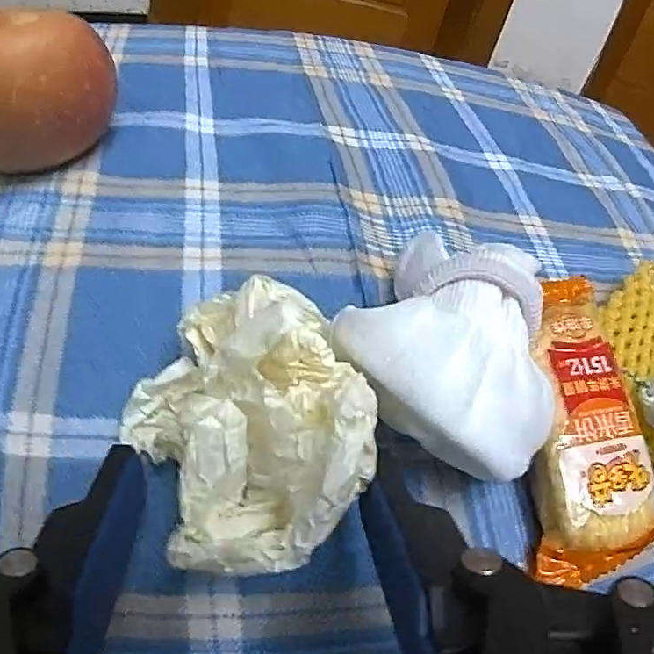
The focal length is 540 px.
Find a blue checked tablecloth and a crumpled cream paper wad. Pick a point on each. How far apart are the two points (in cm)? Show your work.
Blue checked tablecloth: at (246, 162), depth ≈ 21.6 cm
Crumpled cream paper wad: at (263, 434), depth ≈ 10.2 cm
Gap in the image plane ≈ 8.7 cm
Depth gap = 21.6 - 10.2 = 11.4 cm
Total distance = sqrt(gap in the image plane^2 + depth gap^2) = sqrt(8.7^2 + 11.4^2) = 14.3 cm
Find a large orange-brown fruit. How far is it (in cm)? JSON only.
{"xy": [22, 92], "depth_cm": 16.1}
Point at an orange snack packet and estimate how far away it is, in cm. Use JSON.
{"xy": [597, 443], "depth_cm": 12.9}
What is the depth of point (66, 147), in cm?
18.7
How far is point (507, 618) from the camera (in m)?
0.063
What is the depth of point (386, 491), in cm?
9.8
